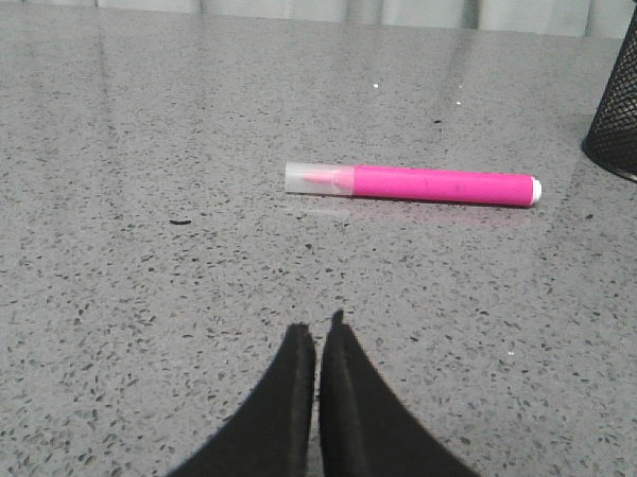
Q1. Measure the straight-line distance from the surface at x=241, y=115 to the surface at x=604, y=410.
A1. About 26.5 cm

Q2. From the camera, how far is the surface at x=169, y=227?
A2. About 23.9 cm

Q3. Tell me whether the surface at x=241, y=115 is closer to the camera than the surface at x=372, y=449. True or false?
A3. False

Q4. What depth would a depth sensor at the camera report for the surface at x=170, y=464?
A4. About 14.9 cm

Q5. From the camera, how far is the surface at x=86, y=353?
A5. About 17.8 cm

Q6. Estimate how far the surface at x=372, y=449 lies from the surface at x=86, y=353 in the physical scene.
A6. About 13.7 cm

